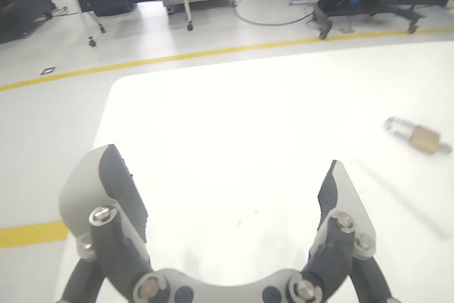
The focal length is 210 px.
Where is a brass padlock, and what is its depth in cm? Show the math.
Pixel: (425, 139)
Edges: (385, 122), (451, 151)
Span in pixels = √((451 − 385)² + (151 − 122)²) = 72 px
Real span ≈ 10.2 cm
Distance = focal length × real span ÷ span in pixels = 210 × 10.2 ÷ 72 = 29.8 cm
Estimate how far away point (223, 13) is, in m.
2.709
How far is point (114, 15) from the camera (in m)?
3.012
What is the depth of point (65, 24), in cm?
295.2
